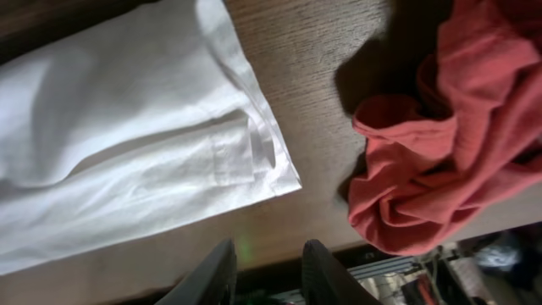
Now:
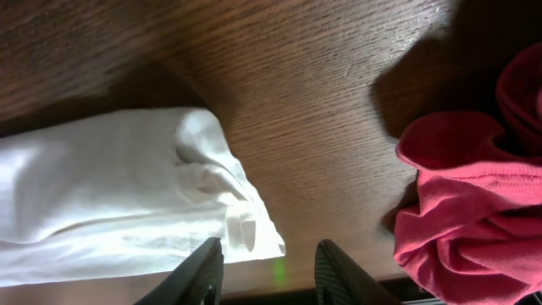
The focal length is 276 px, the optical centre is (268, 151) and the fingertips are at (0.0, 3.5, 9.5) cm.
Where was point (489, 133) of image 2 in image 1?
[412, 106]
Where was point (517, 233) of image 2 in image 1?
[432, 185]
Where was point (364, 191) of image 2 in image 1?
[326, 161]
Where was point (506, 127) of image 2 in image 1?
[423, 104]
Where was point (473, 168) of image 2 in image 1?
[403, 126]
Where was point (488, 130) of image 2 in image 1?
[411, 105]
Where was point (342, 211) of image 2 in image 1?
[309, 179]
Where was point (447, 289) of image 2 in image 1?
[386, 241]
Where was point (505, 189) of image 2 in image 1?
[422, 144]
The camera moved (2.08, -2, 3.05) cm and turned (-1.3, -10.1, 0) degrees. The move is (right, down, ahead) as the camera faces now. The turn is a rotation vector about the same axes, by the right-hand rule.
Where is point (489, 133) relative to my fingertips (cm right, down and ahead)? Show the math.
Same point in image 1: (412, 106)
Lens distortion: small
With the camera's turn undone = (412, 106) rotated by (1.3, 10.1, 0) degrees = (482, 94)
Shift in y = 94 - 133 = -39 px
Pixels from centre = 94 - 151 = -57 px
Depth = (focal length * move down - pixels from centre * move ahead) / shift = (276 * (-2) - (-57) * 3.05) / (-39) = (-552 - (-173.85)) / (-39) = -378.15 / (-39) = 9.7 cm
Right of the camera = (x - centre x) * depth / focal length = (489 - 268) * 9.7 / 276 = 7.8 cm
Down from the camera = (y - centre y) * depth / focal length = (133 - 151) * 9.7 / 276 = -0.6 cm
From the fingertips = (right, down, depth) - fingertips = (7.8, -0.6, 9.7) - (0.0, 3.5, 9.5) = (7.8, -4.1, 0.2) cm
Would closing now pinch that exact spot? no
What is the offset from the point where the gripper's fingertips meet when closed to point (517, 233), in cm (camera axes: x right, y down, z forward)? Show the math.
Same point in image 1: (432, 185)
Lens distortion: small
With the camera's turn undone = (432, 185) rotated by (1.3, 10.1, 0) degrees = (506, 183)
Shift in y = 183 - 233 = -50 px
Pixels from centre = 183 - 151 = 32 px
Depth = (focal length * move down - pixels from centre * move ahead) / shift = (276 * (-2) - 32 * 3.05) / (-50) = (-552 - 97.6) / (-50) = -649.6 / (-50) = 13.0 cm
Right of the camera ≈ 11.9 cm
Down from the camera ≈ 3.9 cm
From the fingertips = (right, down, depth) - fingertips = (11.9, 3.9, 13.0) - (0.0, 3.5, 9.5) = (11.9, 0.4, 3.5) cm
Would closing now pinch that exact spot? no
